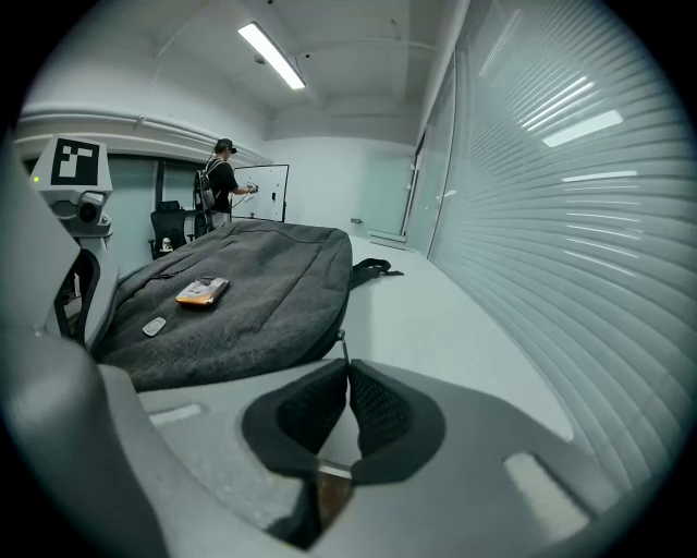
[request] How far does the camera sit from the bag at pixel [251, 294], in m?
[reply] 0.17m
[request] How much extra depth does point [309, 223] have over point [392, 266], in m?
[reply] 2.55m
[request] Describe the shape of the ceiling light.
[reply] The ceiling light is a long, narrow rectangle.
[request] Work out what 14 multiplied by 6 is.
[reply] 14 multiplied by 6 is 84.
[request] Relative to the camera, is point [315, 288] farther off than point [309, 220]?
[reply] no
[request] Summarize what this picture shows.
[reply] A fisheye view past a gripper's dark jaws shows a dark grey bag with a couple of small items on it on a white table, with a person standing near a whiteboard in the background.
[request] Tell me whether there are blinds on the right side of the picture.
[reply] Yes, there are horizontal blinds along the right side.
[request] Estimate the distance from the camera to point [293, 216]. (Unit: m)
[reply] 3.10m
